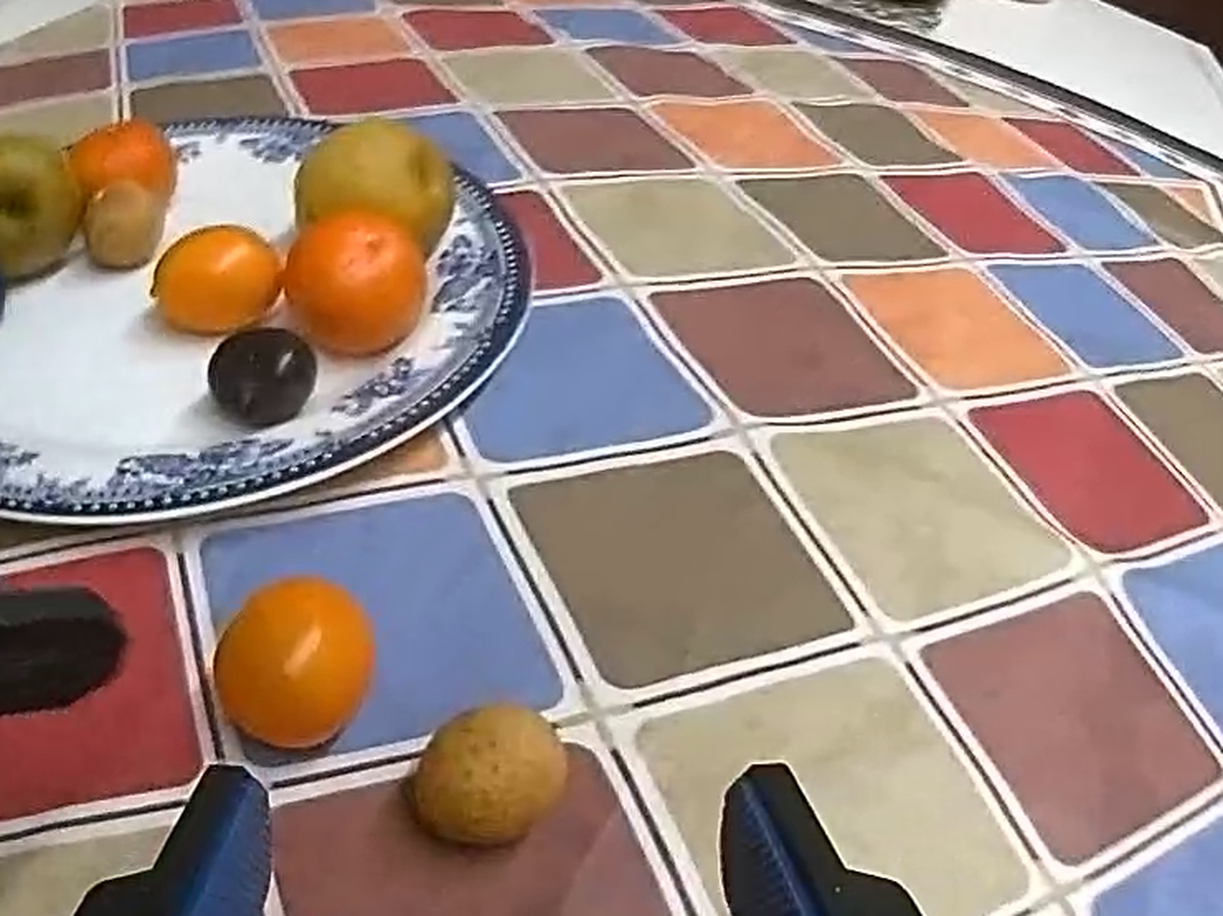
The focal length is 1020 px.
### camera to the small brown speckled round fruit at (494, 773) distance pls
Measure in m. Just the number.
0.171

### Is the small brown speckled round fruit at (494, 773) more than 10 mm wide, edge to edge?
yes

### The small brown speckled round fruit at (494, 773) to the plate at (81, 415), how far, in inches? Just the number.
6.2

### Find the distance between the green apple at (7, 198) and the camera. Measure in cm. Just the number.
27.9

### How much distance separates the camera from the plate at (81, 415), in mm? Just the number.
257

